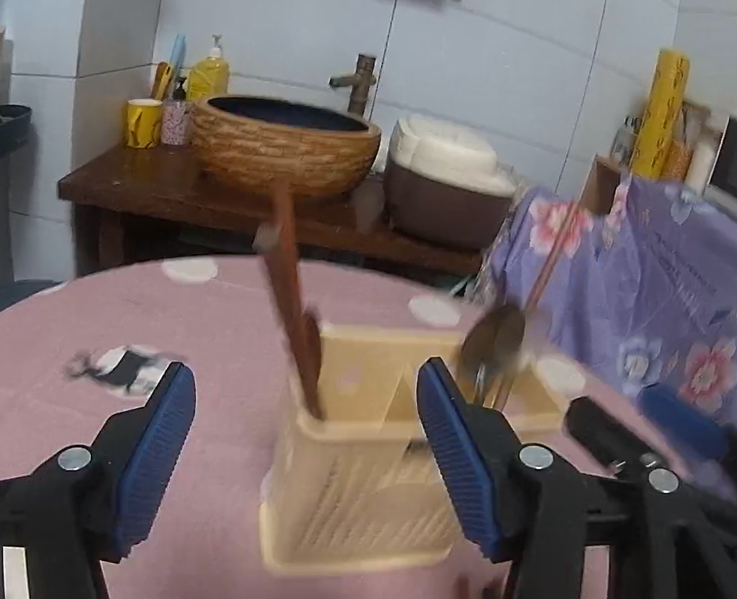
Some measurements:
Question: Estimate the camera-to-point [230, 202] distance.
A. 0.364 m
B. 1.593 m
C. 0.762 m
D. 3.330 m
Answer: C

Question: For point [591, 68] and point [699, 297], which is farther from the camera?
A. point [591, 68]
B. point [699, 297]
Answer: A

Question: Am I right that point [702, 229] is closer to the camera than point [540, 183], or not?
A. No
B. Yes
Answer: B

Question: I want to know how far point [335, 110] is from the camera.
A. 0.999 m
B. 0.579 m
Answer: A

